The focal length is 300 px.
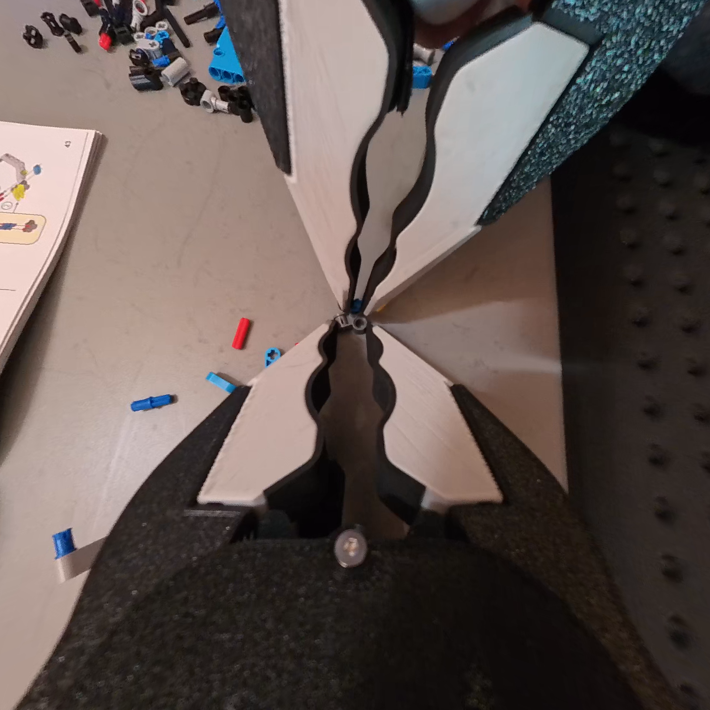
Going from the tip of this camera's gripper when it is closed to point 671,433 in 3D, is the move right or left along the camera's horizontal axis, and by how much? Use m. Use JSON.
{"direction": "right", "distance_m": 0.141}

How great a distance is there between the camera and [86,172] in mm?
166

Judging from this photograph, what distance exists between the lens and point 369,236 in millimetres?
170

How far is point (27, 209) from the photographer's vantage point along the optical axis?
15.5cm

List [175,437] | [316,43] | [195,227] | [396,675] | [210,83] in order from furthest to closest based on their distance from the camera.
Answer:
[210,83] > [195,227] > [175,437] > [316,43] > [396,675]

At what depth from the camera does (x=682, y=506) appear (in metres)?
0.125

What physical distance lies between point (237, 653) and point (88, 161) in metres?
0.234

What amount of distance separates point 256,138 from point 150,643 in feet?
0.730

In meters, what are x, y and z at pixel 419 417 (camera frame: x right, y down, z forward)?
(0.018, 0.017, 0.083)

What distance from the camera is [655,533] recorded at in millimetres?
123

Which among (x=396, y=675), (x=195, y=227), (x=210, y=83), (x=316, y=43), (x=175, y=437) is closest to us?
(x=396, y=675)

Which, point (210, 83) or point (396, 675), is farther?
point (210, 83)

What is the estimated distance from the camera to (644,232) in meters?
0.158

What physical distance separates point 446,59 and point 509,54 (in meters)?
0.014

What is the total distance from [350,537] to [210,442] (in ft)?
0.140

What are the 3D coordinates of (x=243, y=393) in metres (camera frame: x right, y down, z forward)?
(-0.034, 0.012, 0.091)

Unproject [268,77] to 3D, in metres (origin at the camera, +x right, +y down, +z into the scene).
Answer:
(-0.021, -0.066, 0.071)

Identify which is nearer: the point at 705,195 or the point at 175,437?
the point at 175,437

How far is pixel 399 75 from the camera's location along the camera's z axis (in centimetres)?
7.4

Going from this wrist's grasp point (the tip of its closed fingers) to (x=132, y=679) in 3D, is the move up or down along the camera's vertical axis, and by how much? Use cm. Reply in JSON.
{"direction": "down", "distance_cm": 5.6}

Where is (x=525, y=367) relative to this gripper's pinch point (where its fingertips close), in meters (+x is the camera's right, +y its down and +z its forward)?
(0.090, 0.021, 0.004)

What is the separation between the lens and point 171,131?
177 mm

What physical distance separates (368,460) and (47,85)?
0.287 m

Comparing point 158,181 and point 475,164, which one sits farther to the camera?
point 158,181

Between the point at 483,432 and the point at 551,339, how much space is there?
4.51 inches

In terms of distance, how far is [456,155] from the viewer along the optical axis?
7.7 centimetres

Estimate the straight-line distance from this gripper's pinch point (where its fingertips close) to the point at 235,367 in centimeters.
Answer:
6.3
